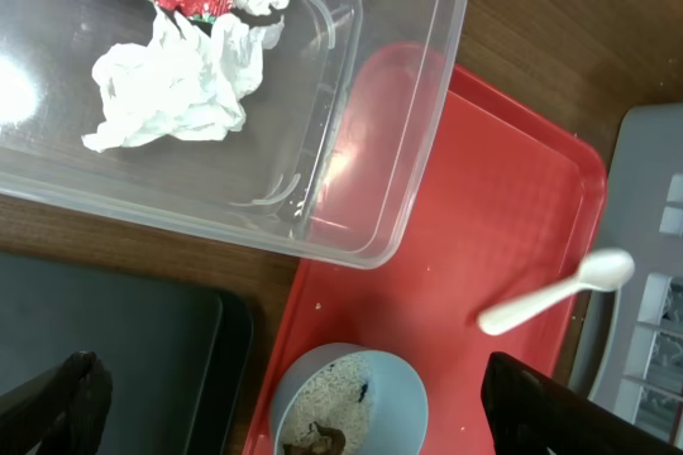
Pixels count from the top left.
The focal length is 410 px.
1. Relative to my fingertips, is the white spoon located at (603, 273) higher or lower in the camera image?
higher
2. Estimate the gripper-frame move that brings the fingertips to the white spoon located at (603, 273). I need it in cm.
right: 30.0 / down: 14.3 / forward: 26.9
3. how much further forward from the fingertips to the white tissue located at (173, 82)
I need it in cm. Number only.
15.5
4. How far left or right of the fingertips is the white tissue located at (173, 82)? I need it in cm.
left: 6.4
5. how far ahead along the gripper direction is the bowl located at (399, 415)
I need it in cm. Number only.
15.0
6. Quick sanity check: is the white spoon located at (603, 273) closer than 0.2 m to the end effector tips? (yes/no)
no
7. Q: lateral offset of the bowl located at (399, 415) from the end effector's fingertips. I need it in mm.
right: 79
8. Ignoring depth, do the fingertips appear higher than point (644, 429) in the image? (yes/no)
yes
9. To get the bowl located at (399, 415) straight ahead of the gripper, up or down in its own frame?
down
